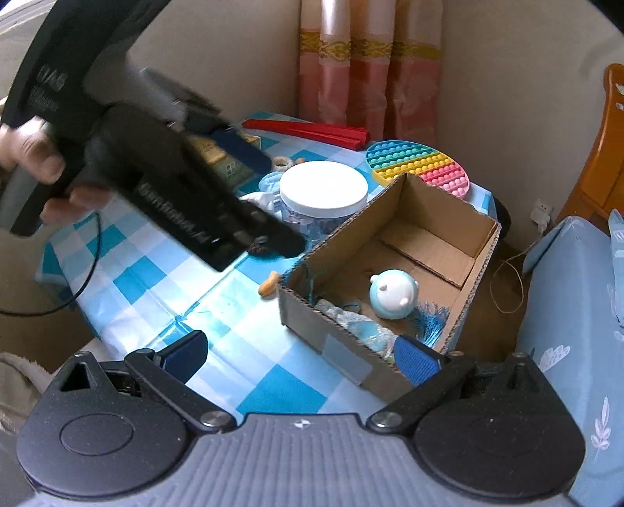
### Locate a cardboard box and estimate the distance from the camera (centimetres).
column 302, row 314, 22.6 centimeters

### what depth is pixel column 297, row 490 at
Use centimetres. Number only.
3.7

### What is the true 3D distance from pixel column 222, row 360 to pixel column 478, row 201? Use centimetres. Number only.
46.9

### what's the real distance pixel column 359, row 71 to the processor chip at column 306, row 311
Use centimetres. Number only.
No processor chip visible

